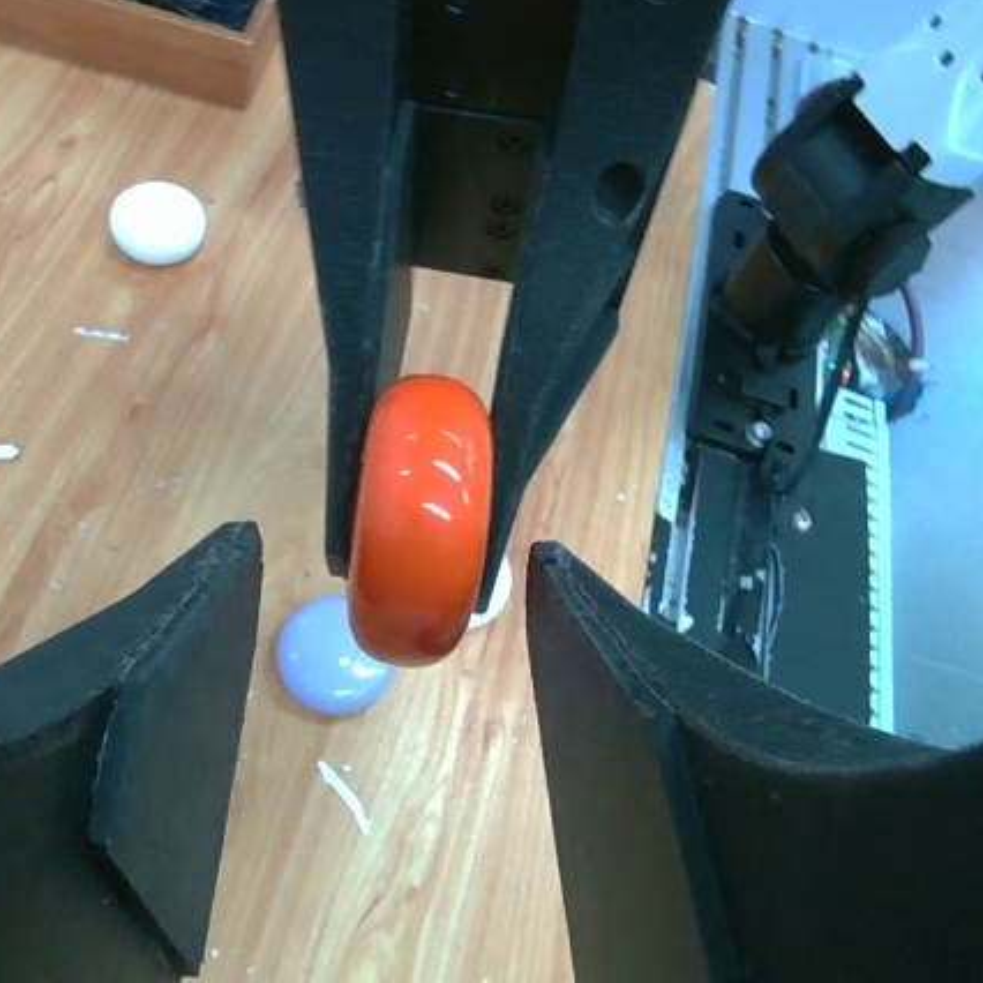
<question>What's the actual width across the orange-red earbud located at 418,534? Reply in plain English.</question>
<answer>Roughly 20 millimetres.</answer>
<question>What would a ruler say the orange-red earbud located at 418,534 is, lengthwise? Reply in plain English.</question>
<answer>I'd guess 46 millimetres.</answer>
